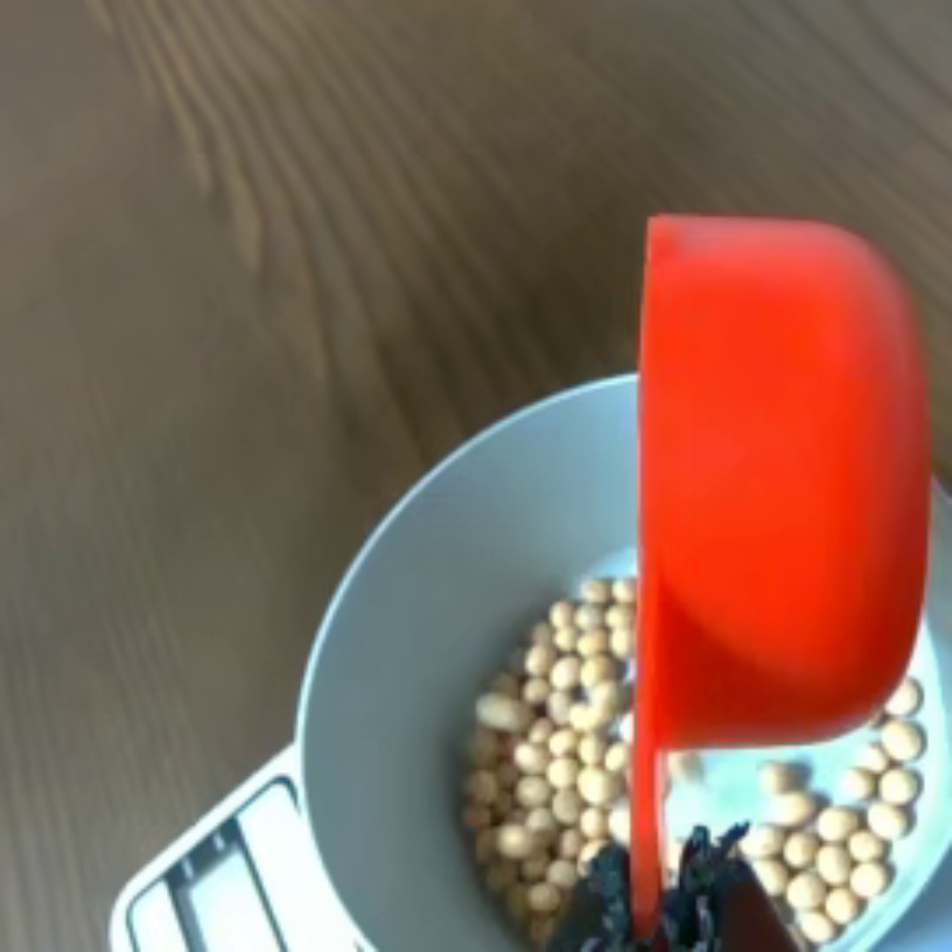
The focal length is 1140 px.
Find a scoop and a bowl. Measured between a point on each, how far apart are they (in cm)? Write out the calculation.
Scoop: pixel (778, 372), depth: about 11.3 cm
Bowl: pixel (516, 523), depth: about 23.0 cm
Difference in the image plane: about 4.0 cm
Depth difference = 23.0 - 11.3 = 11.7 cm
Total distance = sqrt(difference in the image plane^2 + depth difference^2) = sqrt(4.0^2 + 11.7^2) = 12.4 cm
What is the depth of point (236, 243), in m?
0.422
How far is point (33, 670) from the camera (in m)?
0.349
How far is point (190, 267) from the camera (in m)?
0.424
